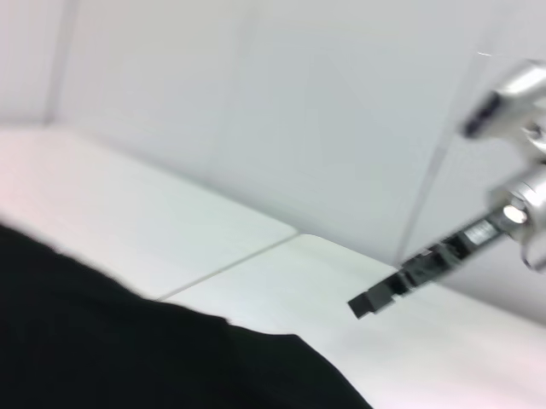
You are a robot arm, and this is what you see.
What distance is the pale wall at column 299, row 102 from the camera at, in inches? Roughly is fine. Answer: 32 inches
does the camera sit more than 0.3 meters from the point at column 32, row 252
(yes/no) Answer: Yes
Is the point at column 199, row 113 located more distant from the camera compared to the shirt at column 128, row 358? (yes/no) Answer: Yes
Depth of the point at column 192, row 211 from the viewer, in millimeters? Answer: 814 millimeters
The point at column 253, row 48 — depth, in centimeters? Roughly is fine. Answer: 84 centimeters
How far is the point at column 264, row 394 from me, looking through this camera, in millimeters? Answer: 417 millimeters
